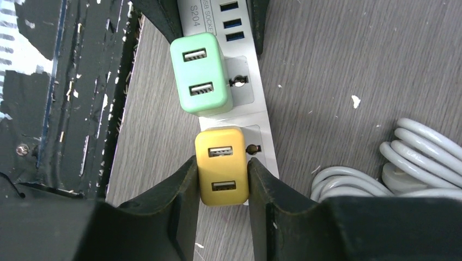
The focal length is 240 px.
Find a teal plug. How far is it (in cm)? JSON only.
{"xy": [198, 58], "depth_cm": 12.3}
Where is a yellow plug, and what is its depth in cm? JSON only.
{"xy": [220, 143], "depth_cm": 12.7}
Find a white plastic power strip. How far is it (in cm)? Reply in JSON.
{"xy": [202, 16], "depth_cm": 16.5}
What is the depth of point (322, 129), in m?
0.196
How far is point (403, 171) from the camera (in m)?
0.176
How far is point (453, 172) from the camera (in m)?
0.162
